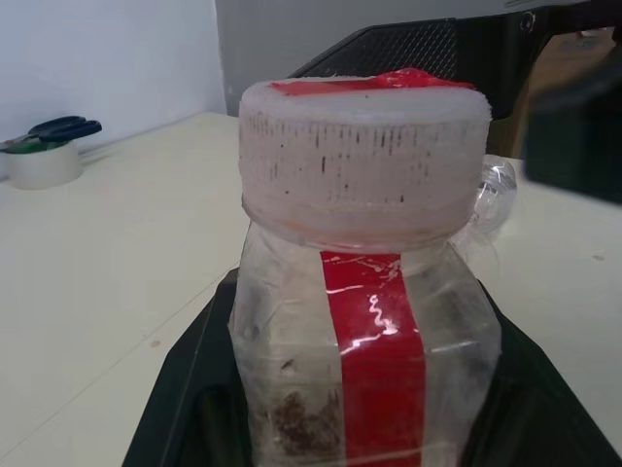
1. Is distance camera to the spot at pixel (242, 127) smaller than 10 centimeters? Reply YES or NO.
YES.
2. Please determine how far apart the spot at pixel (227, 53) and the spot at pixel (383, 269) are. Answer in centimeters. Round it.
85 centimeters.
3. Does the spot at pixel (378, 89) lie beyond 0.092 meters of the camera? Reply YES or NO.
NO.
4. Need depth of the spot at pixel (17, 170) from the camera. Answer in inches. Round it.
19 inches.
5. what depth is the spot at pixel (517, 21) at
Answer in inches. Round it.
3 inches.
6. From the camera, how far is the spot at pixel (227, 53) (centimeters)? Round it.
80 centimeters.
